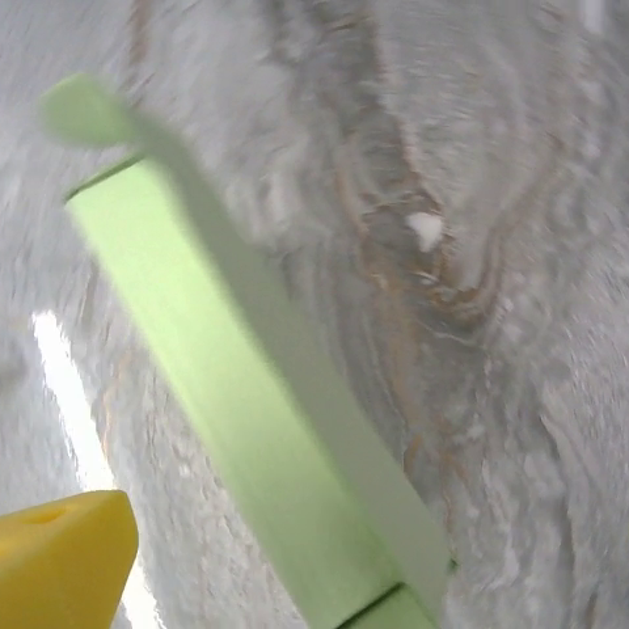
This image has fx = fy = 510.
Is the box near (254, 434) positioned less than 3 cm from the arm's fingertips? No.
